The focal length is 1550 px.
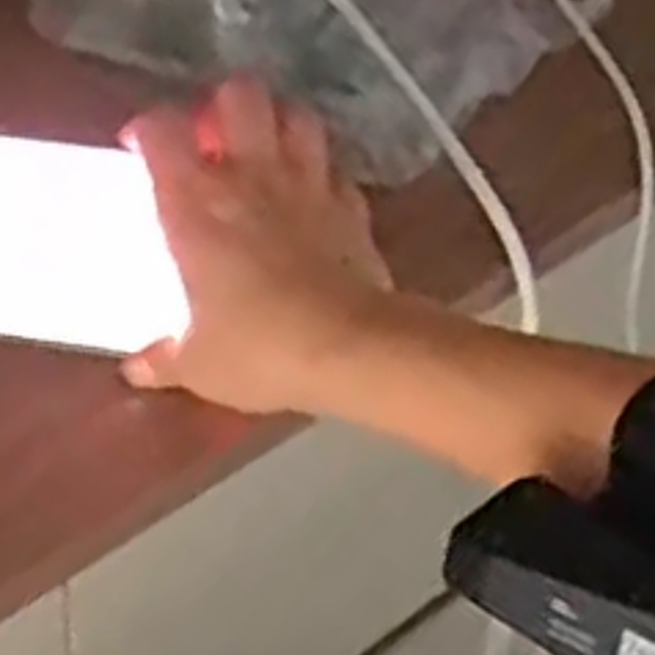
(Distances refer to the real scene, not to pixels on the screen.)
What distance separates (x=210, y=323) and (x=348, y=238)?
0.069 m

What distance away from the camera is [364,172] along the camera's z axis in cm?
66.1

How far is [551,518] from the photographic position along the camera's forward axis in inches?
15.32

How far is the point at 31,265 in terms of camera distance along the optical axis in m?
0.567

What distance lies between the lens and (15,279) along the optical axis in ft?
1.861

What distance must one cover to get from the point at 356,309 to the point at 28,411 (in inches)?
5.77

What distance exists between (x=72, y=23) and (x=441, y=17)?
165mm

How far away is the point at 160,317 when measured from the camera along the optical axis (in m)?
0.560

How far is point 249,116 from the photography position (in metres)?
0.534

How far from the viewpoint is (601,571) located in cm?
37.9

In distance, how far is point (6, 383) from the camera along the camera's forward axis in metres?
0.557

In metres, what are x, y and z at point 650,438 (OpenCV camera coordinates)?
(0.082, 0.029, 0.407)

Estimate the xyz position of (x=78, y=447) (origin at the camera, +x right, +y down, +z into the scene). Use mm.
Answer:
(-88, 42, 541)

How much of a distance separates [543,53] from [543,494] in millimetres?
348

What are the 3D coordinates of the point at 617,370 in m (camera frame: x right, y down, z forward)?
(0.078, 0.012, 0.433)

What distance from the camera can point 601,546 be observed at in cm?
38.5
